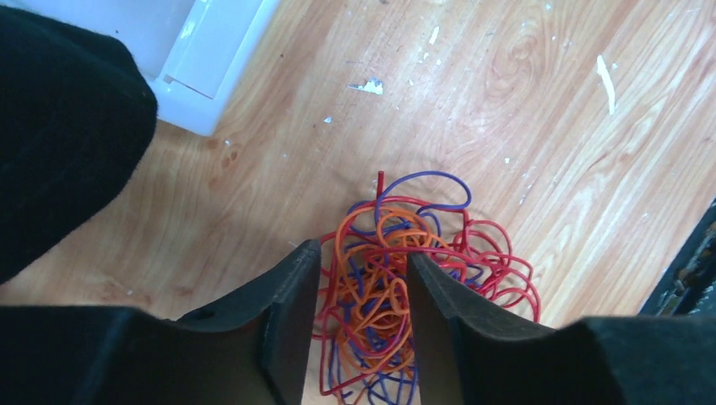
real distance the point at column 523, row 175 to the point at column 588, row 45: 8.0 cm.
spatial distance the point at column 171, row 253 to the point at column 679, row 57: 30.6 cm.
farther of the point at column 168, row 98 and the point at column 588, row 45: The point at column 588, row 45.
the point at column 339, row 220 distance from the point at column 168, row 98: 9.9 cm.
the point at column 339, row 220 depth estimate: 19.6 cm.
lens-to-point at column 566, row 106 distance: 20.6 cm.
